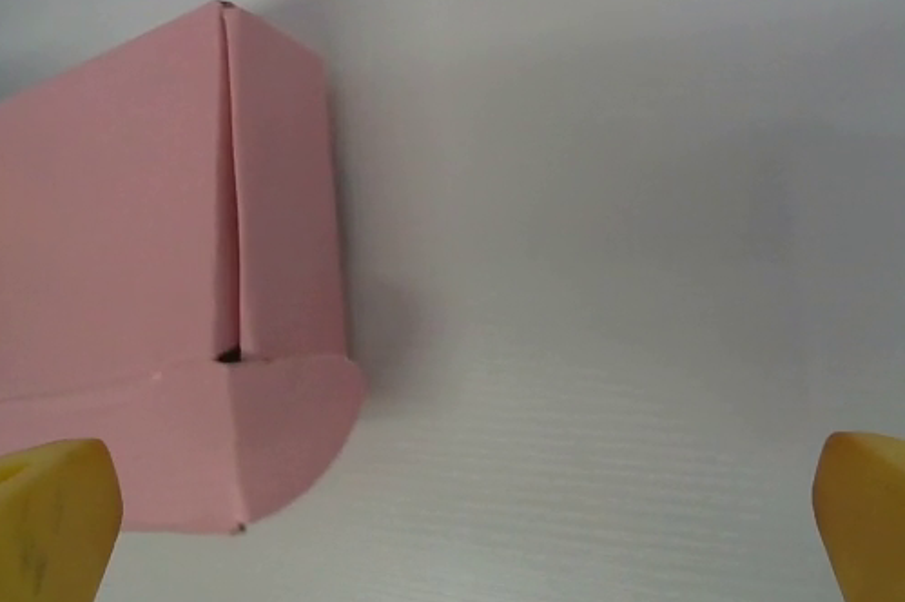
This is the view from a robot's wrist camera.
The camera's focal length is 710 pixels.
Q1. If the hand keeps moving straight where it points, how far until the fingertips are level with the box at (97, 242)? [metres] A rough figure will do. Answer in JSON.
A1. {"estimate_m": 0.09}

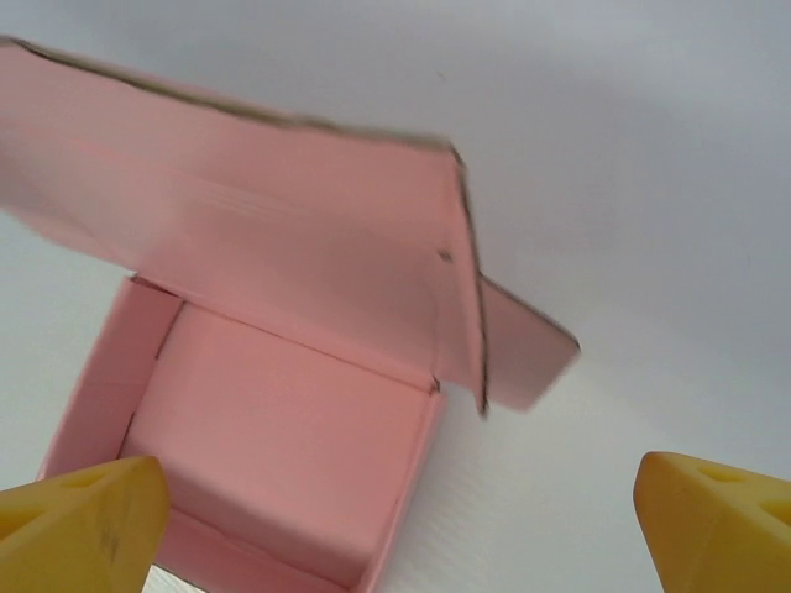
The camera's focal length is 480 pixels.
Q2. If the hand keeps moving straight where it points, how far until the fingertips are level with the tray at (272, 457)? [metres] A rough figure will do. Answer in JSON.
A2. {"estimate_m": 0.11}

